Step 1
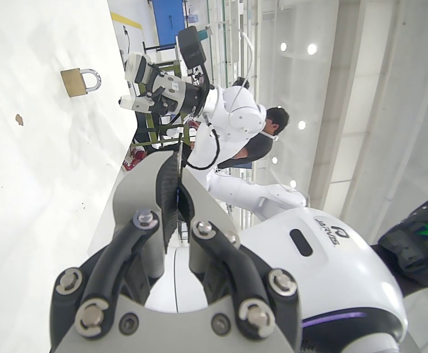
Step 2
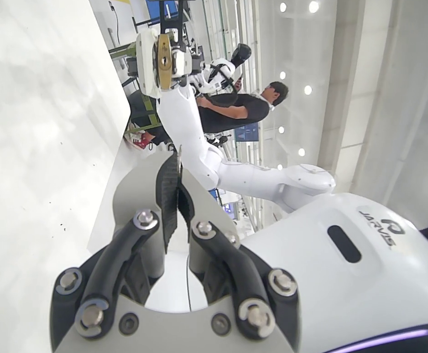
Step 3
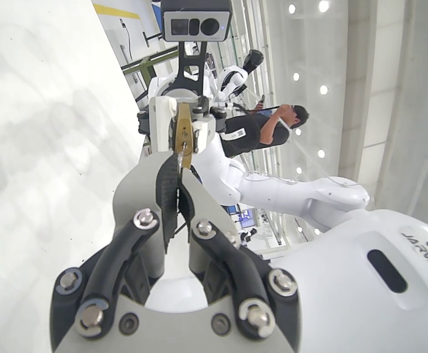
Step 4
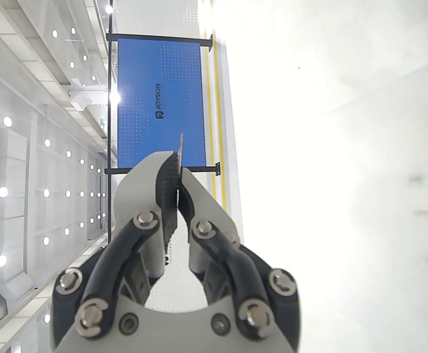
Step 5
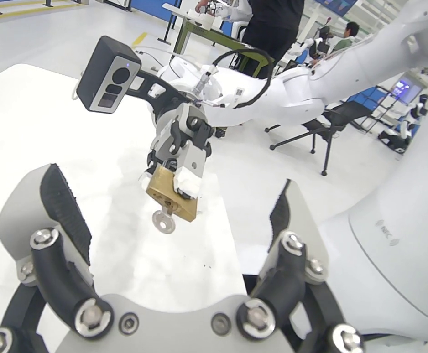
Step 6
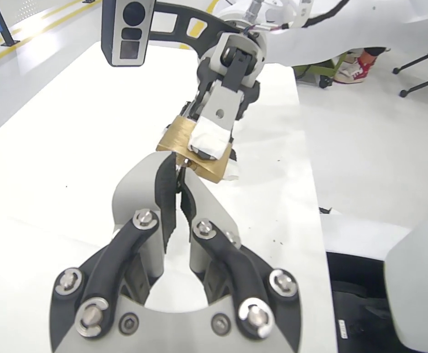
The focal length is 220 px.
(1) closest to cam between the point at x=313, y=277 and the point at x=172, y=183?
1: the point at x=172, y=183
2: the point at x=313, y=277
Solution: 1
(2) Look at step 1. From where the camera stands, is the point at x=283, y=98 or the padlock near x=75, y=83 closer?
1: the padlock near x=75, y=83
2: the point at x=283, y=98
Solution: 1
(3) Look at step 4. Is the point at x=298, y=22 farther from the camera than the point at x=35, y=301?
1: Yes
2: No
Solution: 2
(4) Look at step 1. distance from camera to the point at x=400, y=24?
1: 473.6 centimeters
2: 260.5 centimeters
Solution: 2
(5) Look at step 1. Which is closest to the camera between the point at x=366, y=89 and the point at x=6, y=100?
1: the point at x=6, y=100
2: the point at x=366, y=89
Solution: 1
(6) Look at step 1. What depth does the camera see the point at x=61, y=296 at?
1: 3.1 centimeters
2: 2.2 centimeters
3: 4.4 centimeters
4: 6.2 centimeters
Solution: 4
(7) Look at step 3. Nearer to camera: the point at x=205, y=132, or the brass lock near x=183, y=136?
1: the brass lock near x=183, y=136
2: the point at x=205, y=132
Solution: 1
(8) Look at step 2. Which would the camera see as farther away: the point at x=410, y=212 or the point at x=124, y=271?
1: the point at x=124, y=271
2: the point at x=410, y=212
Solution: 2
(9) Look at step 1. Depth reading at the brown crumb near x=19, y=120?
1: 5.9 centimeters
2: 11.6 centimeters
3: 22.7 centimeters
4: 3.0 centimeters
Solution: 3
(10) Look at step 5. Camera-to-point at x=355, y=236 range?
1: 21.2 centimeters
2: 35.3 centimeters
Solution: 2
